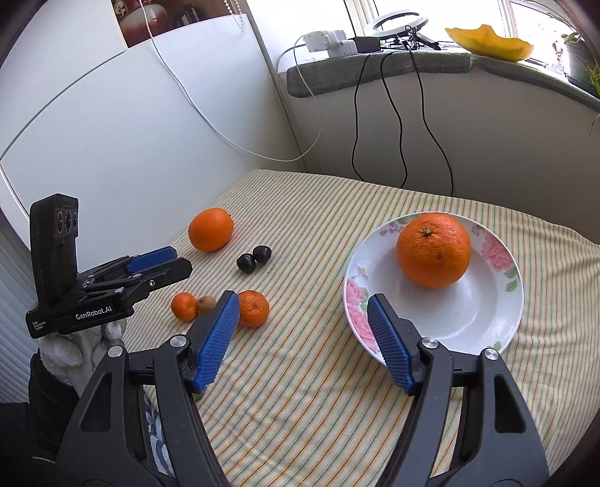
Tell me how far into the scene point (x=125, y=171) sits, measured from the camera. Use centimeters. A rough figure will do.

32cm

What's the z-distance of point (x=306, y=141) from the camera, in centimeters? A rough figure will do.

59cm

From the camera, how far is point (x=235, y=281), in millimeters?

299mm

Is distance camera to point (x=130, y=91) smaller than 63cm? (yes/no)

yes

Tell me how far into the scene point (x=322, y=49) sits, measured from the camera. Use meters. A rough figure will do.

0.39m

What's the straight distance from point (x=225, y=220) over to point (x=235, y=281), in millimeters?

101mm

